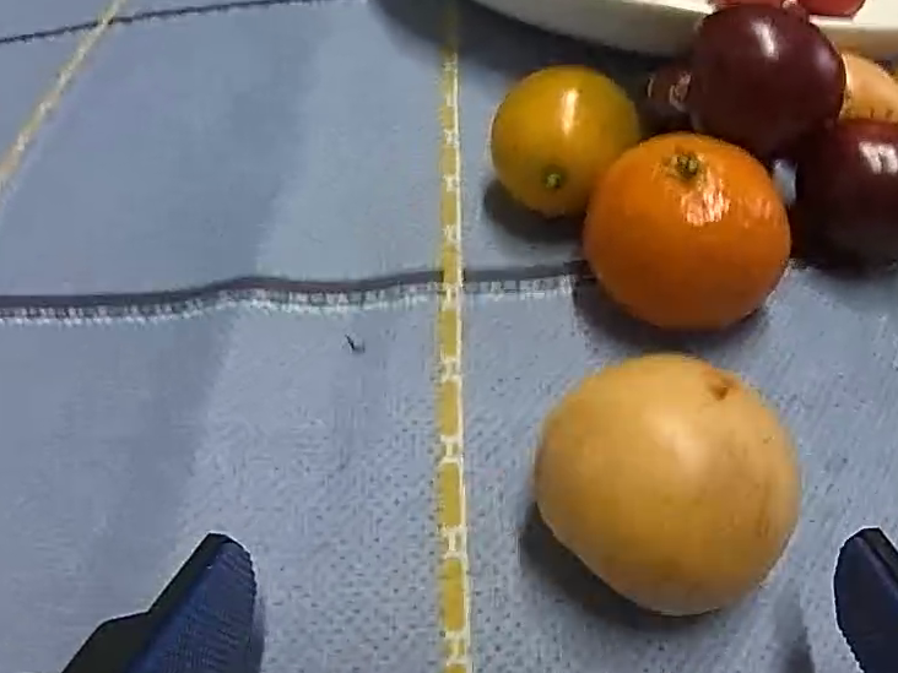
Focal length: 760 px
If a spotlight crossed the photo starting at the right edge, would it light the dark fruit at 766,83 after or before lighting the centre?
a) after
b) before
b)
Is there more horizontal room between the smooth yellow-orange fruit at 664,477 and the left edge of the photo than between it and the right edge?
a) yes
b) no
a)
If fog creeps into the image from the bottom edge, which of the smooth yellow-orange fruit at 664,477 or the dark fruit at 766,83 is swallowed first?
a) the smooth yellow-orange fruit
b) the dark fruit
a)
If the photo is revealed on screen with an upward wipe, which of the dark fruit at 766,83 or the smooth yellow-orange fruit at 664,477 shows up first?
a) the dark fruit
b) the smooth yellow-orange fruit
b)
